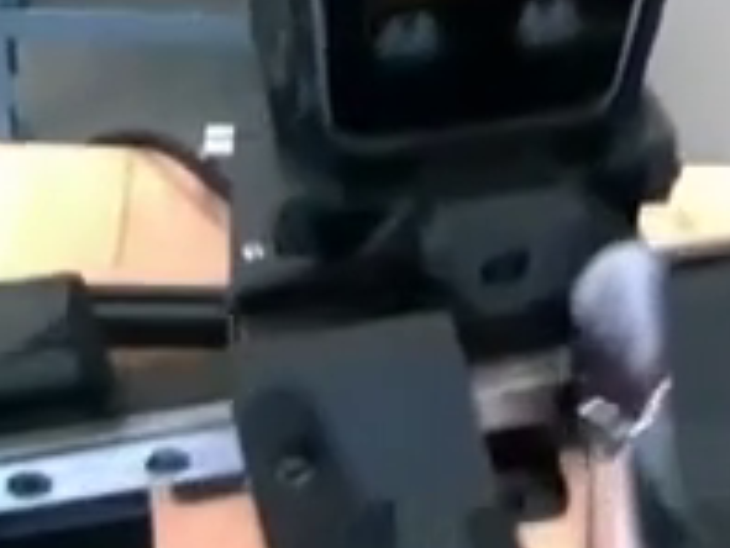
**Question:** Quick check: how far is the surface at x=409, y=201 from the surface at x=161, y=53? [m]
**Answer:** About 1.87 m.

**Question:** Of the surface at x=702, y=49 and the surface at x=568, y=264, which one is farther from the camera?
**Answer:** The surface at x=702, y=49.

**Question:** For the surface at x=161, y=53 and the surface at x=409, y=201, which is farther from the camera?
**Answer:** The surface at x=161, y=53.

